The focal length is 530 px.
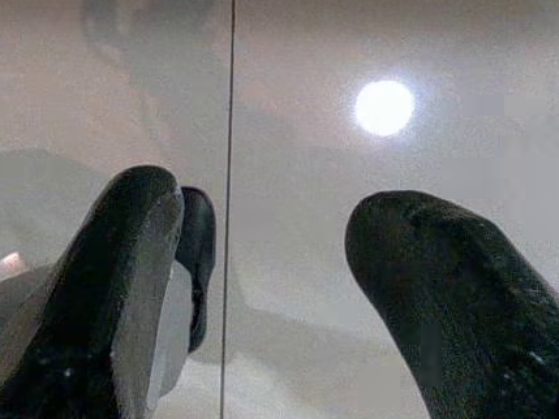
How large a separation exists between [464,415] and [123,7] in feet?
2.015

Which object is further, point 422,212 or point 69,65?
point 69,65

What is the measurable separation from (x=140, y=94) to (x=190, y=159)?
0.097 m

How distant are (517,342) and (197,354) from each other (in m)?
0.620

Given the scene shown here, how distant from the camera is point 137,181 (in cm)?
9.1

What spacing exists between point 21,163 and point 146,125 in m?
0.153

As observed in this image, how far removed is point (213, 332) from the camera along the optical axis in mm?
648

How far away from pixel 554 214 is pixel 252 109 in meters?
0.405

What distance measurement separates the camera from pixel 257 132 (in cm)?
62.6

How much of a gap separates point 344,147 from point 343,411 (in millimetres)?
328

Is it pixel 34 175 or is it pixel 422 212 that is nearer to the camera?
pixel 422 212

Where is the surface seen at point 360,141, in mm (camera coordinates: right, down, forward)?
(97, -82, 645)

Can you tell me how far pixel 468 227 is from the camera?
0.246 feet

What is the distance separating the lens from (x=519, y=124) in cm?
67.8

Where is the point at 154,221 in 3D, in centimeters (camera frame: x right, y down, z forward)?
(-2.0, 0.2, 8.3)

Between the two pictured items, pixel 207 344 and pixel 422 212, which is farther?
pixel 207 344

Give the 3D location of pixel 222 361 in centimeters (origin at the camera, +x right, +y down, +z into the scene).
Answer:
(-7.0, 18.6, 65.3)

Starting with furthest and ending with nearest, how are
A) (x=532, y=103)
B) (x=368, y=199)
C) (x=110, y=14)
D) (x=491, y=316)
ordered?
(x=532, y=103), (x=110, y=14), (x=368, y=199), (x=491, y=316)

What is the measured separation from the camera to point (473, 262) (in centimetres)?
7.0

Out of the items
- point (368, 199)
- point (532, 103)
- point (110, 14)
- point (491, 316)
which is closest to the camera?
point (491, 316)

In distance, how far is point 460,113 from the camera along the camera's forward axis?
26.09 inches

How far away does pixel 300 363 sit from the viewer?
0.666 metres

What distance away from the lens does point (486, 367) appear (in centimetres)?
6.5
